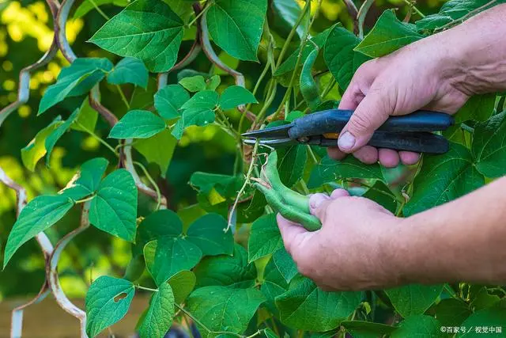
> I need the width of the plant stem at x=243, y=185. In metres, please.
0.003 m
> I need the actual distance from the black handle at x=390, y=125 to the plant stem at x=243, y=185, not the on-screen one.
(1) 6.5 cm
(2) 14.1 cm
2
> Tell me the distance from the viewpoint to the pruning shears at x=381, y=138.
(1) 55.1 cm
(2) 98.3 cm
2
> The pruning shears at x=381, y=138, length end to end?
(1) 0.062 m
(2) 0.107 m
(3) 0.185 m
3
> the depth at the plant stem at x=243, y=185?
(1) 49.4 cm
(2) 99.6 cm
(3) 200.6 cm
2
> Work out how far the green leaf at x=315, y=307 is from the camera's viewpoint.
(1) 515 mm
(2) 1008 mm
2
